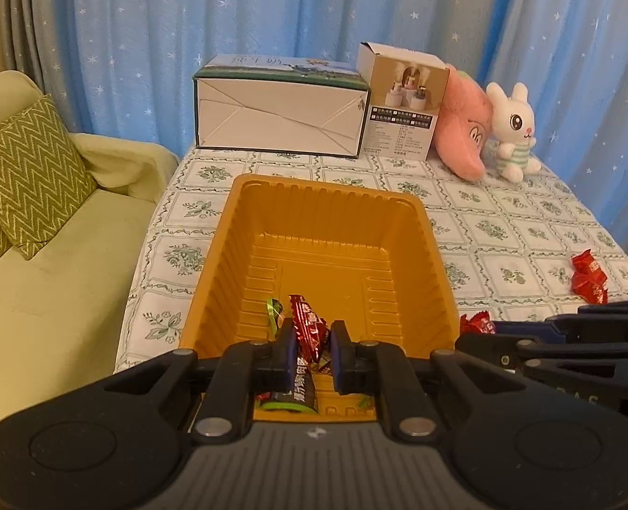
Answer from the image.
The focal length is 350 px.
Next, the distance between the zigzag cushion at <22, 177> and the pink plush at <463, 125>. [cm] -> ~108.3cm
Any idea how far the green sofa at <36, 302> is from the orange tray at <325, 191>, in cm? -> ~75.4cm
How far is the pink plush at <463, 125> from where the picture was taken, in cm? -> ~55.9cm
